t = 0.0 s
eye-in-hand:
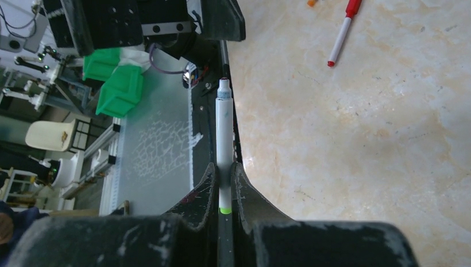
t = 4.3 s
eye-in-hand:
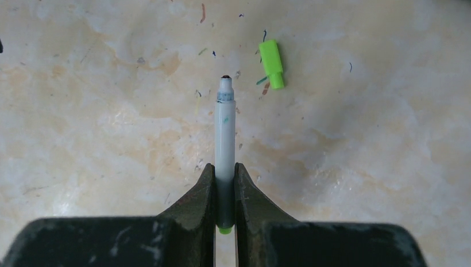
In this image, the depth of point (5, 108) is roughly 9.5 inches.
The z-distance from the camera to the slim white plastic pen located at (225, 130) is 4.2 inches.
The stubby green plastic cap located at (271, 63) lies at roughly 7.1 inches from the camera.
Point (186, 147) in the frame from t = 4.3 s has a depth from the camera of 8.3 inches.
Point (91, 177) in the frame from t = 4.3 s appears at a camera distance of 9.0 inches.
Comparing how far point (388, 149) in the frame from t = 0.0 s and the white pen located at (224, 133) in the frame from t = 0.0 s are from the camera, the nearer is the white pen located at (224, 133) in the frame from t = 0.0 s.
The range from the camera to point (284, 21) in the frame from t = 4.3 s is 7.3 inches.
